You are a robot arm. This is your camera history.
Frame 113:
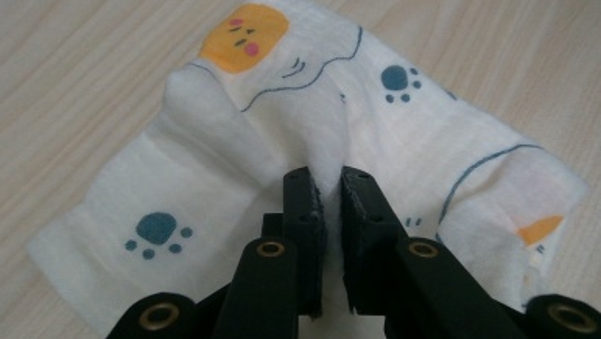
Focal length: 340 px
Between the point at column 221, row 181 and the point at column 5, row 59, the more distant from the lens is the point at column 5, row 59.
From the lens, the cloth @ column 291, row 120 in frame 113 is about 98 mm away.
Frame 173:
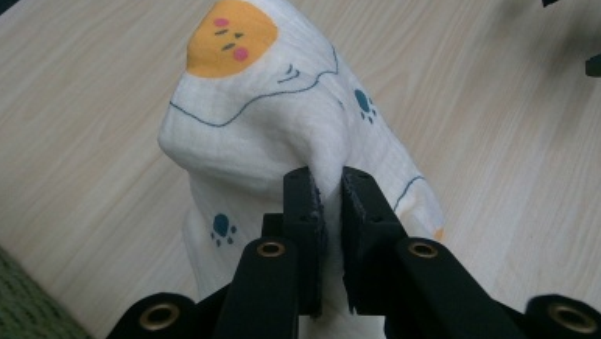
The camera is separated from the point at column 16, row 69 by 302 mm.
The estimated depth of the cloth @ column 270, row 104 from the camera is 107 mm.
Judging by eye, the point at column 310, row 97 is 104 mm from the camera.
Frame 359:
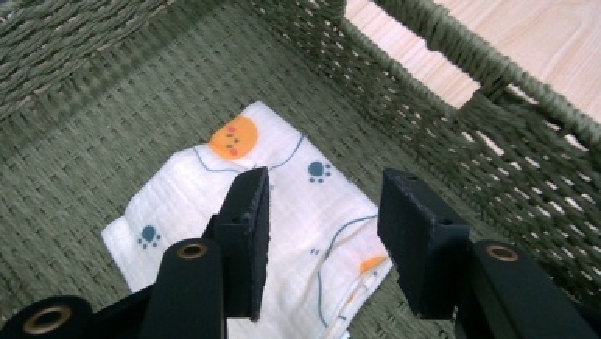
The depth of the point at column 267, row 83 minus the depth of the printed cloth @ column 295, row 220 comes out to 42 mm.
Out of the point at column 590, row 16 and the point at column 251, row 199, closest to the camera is the point at column 251, row 199.
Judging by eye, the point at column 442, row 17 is 138 mm from the camera.
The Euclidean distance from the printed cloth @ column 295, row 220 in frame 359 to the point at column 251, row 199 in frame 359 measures 135 mm.
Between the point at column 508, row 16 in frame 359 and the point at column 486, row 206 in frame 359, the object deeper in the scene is the point at column 508, row 16 in frame 359.
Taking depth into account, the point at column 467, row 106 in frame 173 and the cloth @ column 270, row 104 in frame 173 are 242 mm apart.
